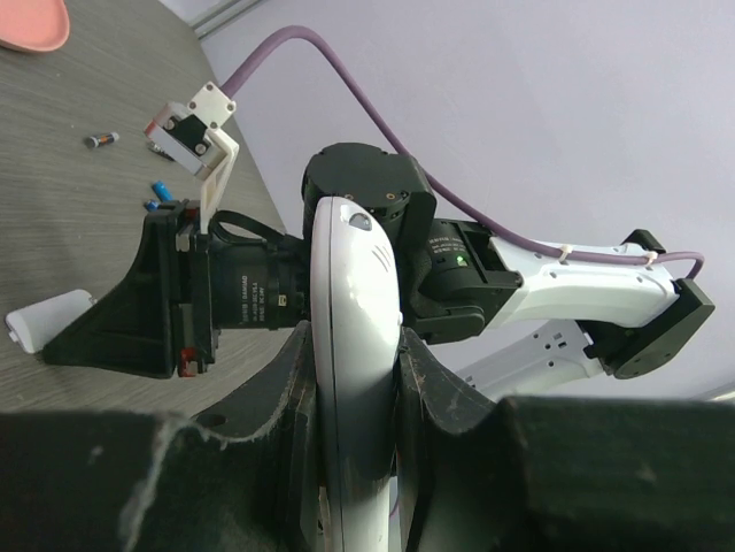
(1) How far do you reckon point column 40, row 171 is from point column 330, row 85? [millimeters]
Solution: Roughly 587 mm
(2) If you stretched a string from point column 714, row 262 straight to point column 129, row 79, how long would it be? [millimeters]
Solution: Roughly 907 mm
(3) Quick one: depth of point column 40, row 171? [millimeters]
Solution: Roughly 338 mm
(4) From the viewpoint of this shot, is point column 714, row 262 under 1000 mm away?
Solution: Yep
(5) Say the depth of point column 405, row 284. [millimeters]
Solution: Roughly 279 mm
